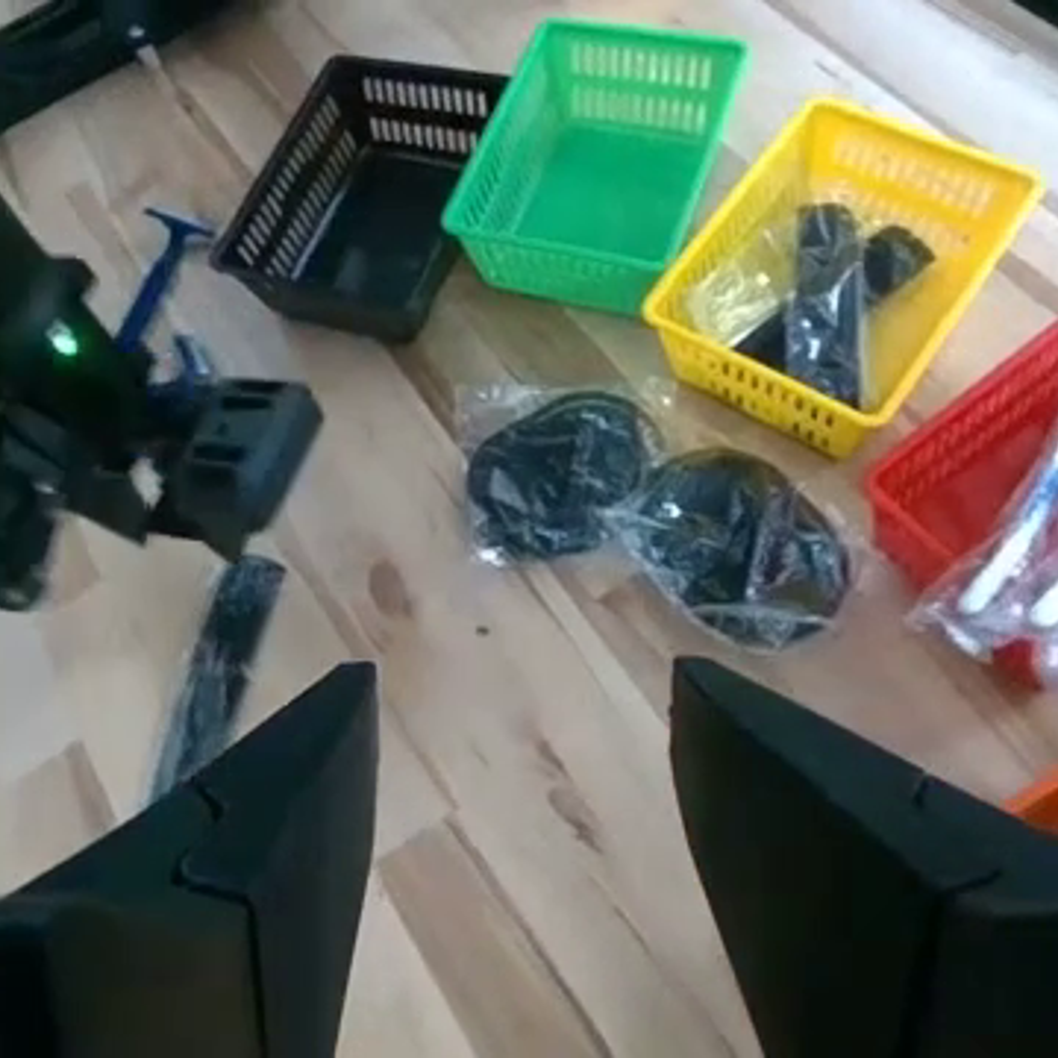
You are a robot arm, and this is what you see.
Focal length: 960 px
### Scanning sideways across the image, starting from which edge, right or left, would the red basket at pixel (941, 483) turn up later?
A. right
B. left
B

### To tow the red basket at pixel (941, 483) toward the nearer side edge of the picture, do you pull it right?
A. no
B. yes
B

